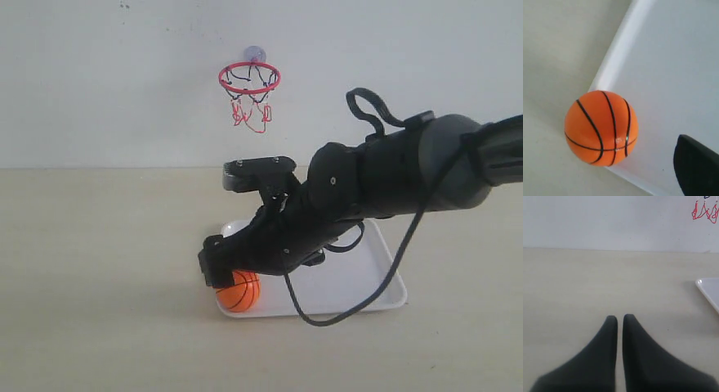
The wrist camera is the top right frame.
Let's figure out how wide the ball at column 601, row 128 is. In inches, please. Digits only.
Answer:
2.1
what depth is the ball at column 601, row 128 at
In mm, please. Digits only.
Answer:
142
